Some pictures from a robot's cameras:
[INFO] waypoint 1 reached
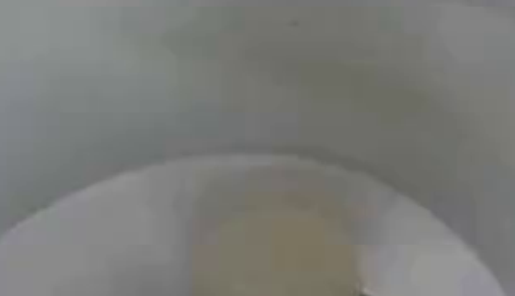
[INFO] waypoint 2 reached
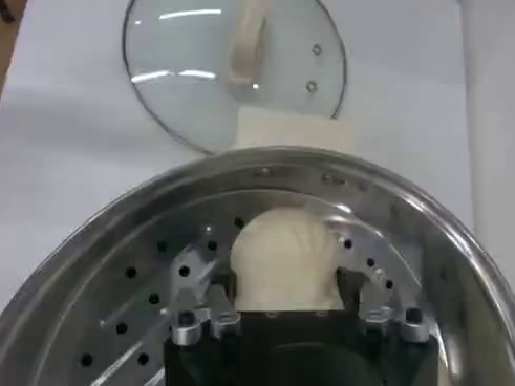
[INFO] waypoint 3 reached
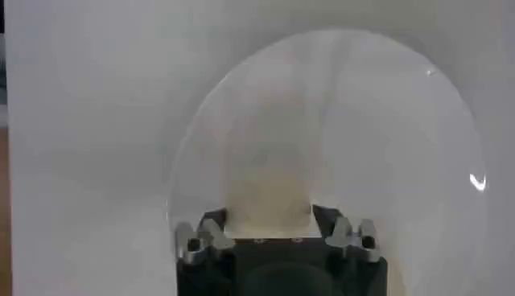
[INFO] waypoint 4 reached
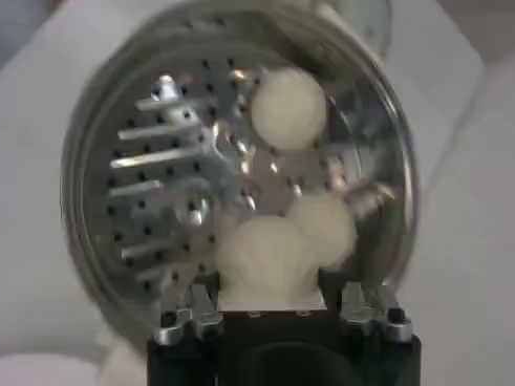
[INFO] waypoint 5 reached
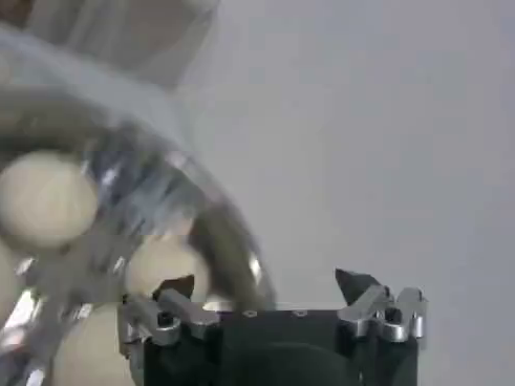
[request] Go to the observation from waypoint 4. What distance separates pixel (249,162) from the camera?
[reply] 0.333 m.
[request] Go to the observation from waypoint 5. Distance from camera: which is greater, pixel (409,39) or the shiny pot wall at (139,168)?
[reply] Pixel (409,39).
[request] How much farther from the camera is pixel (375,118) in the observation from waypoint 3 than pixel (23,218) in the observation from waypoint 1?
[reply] 0.042 m.
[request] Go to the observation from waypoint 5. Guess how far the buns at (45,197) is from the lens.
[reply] 0.252 m.
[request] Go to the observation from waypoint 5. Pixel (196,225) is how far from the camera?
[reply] 0.343 m.
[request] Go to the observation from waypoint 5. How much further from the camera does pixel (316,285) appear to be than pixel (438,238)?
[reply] 0.098 m.
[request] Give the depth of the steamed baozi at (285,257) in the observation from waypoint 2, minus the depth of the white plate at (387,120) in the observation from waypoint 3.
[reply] -0.064 m.
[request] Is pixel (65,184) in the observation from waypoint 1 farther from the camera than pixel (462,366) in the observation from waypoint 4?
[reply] No.
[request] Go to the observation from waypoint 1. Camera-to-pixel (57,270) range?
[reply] 0.208 m.
